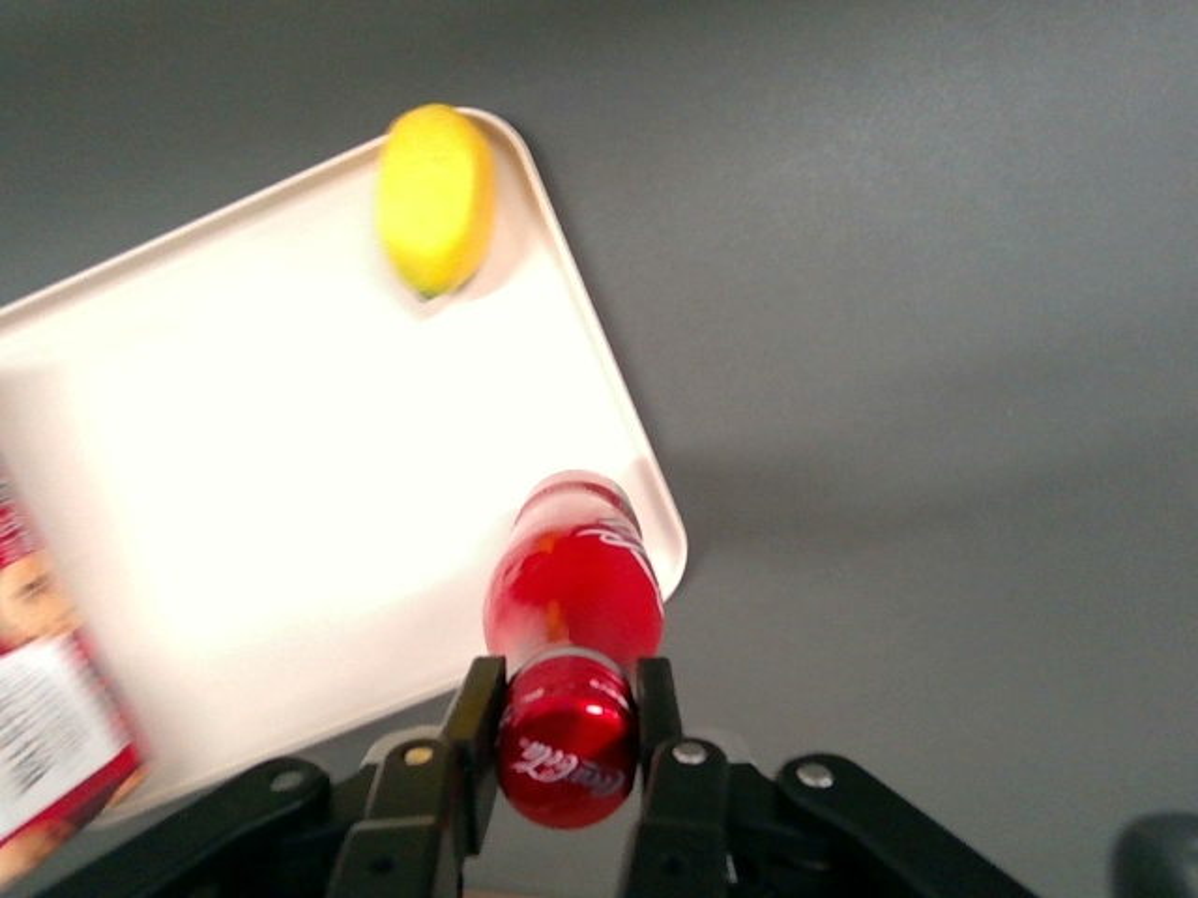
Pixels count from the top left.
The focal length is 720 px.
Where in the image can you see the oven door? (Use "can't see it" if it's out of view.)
can't see it

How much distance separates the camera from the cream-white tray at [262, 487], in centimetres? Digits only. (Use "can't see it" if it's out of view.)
35

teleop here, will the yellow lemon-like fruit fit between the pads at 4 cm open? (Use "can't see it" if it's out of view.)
Nope.

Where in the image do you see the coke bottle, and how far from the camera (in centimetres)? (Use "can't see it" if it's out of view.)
[573, 599], 16 cm

